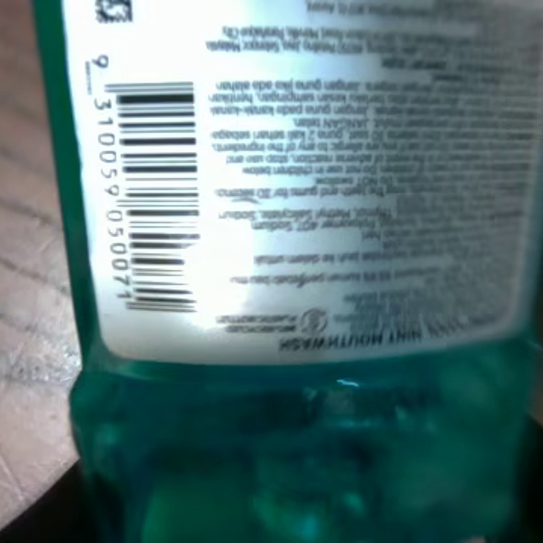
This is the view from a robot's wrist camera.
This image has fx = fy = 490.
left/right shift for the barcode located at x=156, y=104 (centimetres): left by 1.5
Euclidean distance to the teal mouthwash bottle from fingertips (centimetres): 6.3
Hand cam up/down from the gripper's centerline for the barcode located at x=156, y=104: up
